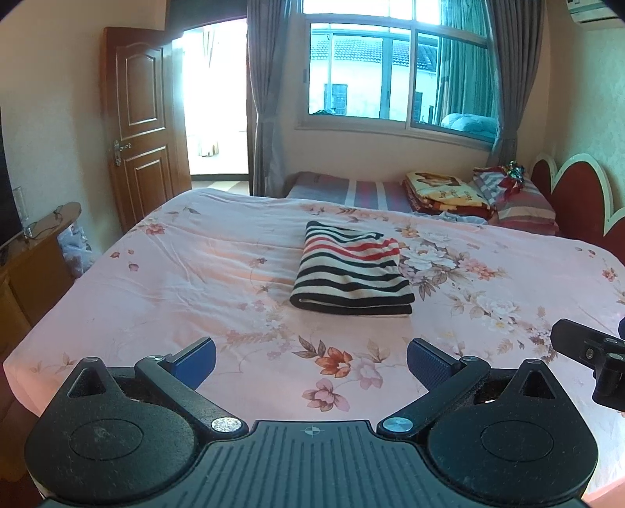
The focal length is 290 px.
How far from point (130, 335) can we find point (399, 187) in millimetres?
1966

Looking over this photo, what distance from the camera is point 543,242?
76.2cm

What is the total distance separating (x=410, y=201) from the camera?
67.89 inches

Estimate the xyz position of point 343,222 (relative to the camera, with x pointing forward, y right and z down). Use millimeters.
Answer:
(795, 77, -134)

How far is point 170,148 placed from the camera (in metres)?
2.12

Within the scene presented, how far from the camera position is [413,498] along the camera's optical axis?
0.04 meters

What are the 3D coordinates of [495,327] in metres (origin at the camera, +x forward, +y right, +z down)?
(0.468, 0.340, 0.106)

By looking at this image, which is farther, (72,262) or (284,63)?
(284,63)

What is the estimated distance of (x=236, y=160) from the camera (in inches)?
131.83

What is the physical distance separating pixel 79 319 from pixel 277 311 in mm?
385

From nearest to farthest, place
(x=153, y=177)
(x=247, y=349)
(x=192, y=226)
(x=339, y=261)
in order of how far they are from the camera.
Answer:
(x=247, y=349)
(x=339, y=261)
(x=192, y=226)
(x=153, y=177)

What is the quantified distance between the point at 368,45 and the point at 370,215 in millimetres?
1852

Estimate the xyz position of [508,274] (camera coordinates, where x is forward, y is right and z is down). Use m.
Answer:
(0.599, 0.470, 0.008)

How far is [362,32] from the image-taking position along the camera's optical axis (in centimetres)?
168.6

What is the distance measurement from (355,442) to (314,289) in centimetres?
47.0

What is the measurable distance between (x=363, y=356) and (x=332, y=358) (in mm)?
49

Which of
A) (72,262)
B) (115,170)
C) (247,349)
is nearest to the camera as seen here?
(247,349)

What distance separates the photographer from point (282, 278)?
1.874ft

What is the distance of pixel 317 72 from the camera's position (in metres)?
1.91

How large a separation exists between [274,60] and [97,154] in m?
1.38

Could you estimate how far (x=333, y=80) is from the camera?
6.435 feet

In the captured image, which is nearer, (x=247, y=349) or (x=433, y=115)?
(x=247, y=349)

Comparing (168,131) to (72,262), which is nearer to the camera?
(72,262)
